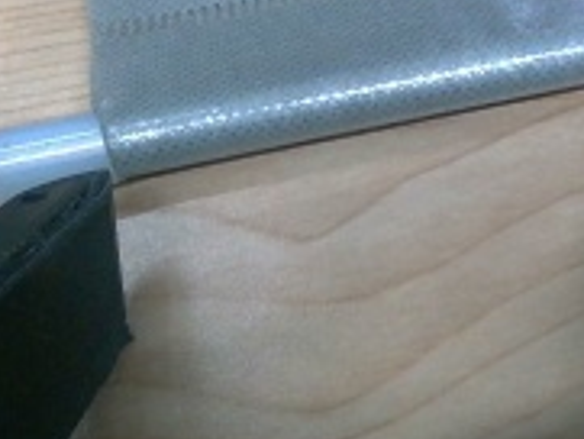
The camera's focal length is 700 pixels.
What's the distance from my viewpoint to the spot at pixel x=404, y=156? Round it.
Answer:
4 inches
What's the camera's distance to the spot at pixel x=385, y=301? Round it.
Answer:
4 inches
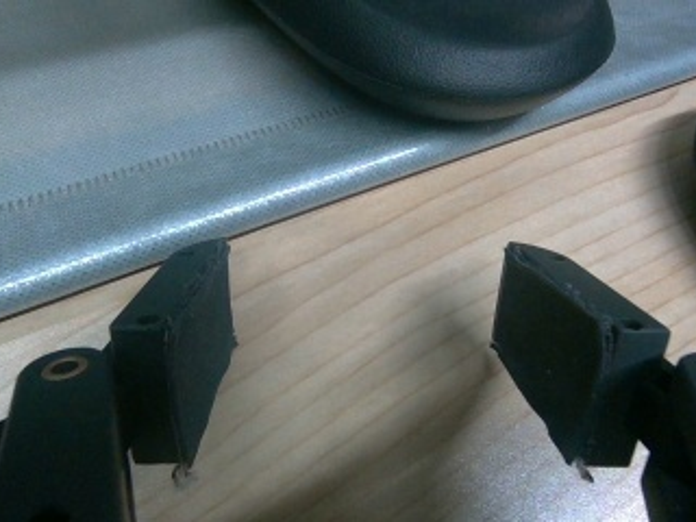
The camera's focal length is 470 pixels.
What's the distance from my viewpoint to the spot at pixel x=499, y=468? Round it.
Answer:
4 inches
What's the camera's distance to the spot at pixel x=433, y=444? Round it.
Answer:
4 inches
